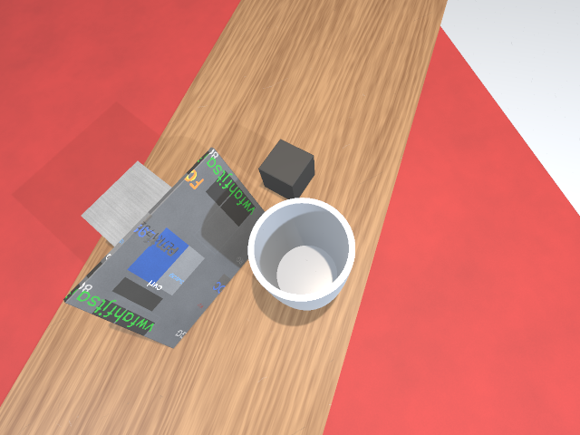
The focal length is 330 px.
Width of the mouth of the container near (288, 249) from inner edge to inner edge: 0.055 meters
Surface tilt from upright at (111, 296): 24°
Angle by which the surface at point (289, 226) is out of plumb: 2°
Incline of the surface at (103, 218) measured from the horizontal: 0°
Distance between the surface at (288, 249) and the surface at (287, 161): 0.072 meters
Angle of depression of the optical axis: 67°
